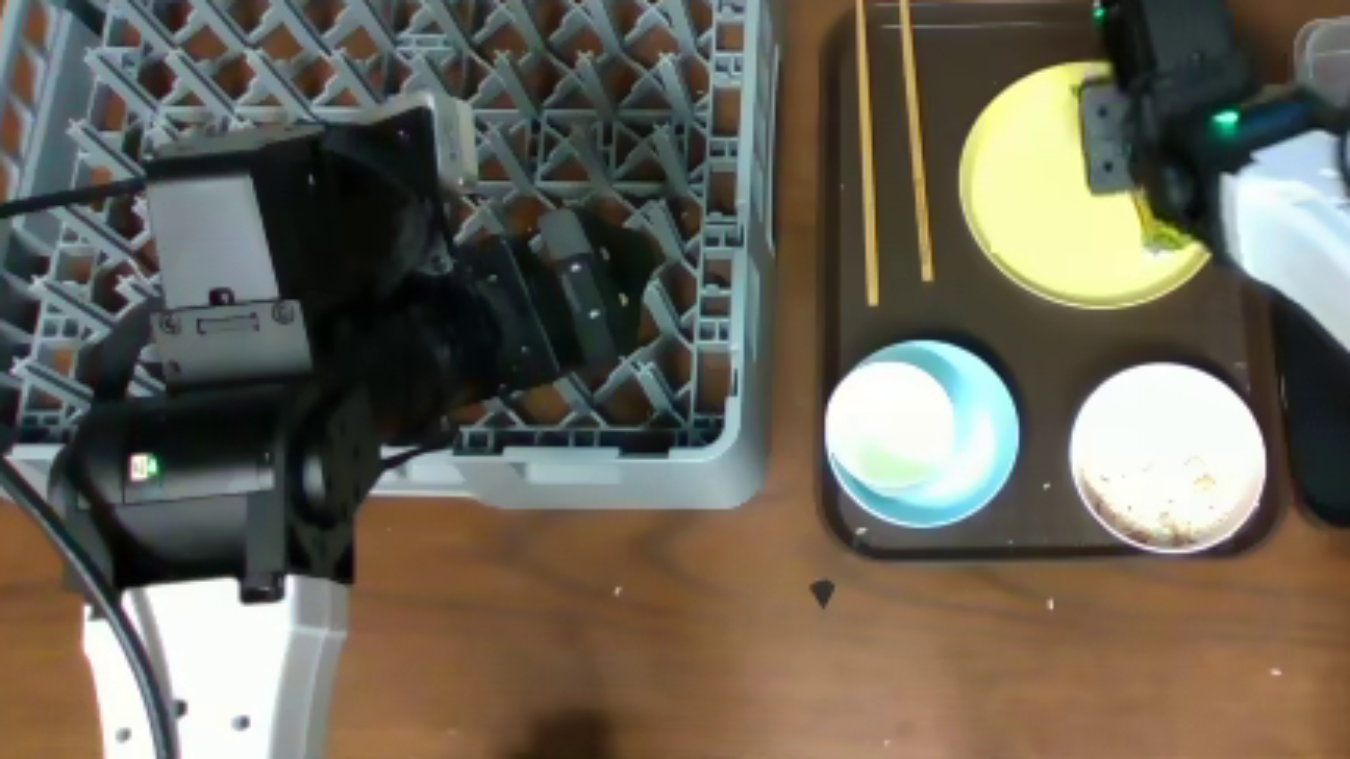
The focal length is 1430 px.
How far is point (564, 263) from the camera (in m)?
0.597
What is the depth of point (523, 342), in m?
0.587
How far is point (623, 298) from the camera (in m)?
0.631
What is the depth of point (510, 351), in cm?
59.1
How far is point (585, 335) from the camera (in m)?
0.599
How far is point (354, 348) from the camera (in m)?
0.527
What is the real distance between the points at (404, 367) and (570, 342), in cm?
7.9
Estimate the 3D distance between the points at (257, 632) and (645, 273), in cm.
26.8
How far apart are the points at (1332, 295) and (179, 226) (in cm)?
43.1
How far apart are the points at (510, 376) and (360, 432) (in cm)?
11.5
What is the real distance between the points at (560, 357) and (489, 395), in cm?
4.0
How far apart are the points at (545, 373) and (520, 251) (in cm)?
5.1
